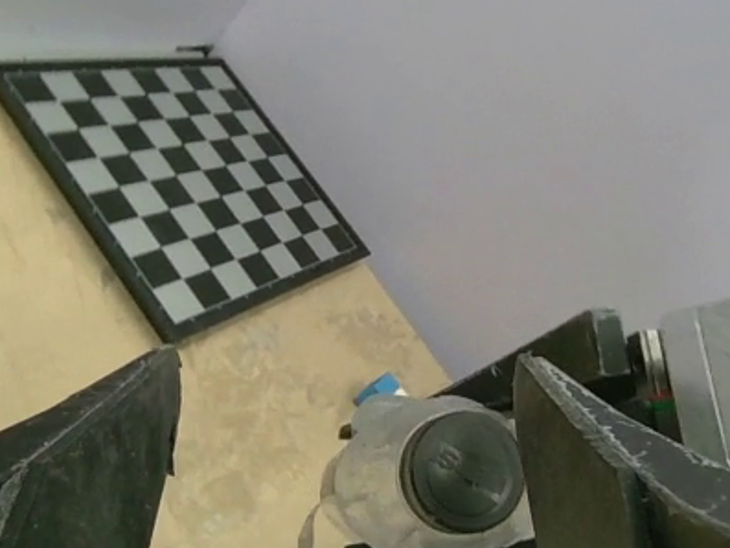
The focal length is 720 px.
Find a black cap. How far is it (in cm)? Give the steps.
Pixel: (460, 462)
Endpoints: (462, 412), (462, 532)
Apparent size = 532 - 412 = 120 px
True size: about 2.8 cm
Depth = focal length * true size / apparent size = 720 * 2.8 / 120 = 16.8 cm
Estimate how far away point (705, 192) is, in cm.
68.8
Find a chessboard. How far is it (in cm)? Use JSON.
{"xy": [212, 223], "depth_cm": 71.3}
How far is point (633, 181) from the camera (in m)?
0.720
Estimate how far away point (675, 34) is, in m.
0.678
